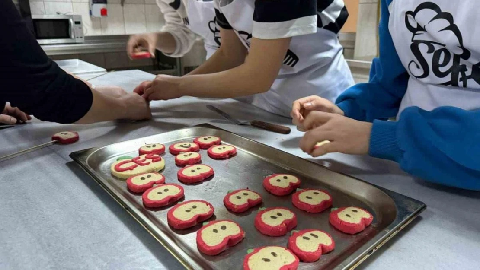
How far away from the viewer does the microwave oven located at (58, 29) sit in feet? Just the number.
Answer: 13.8
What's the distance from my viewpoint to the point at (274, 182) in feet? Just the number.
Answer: 4.3
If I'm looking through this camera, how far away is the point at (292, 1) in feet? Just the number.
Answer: 5.1
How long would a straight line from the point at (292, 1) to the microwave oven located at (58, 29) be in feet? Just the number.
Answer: 10.5
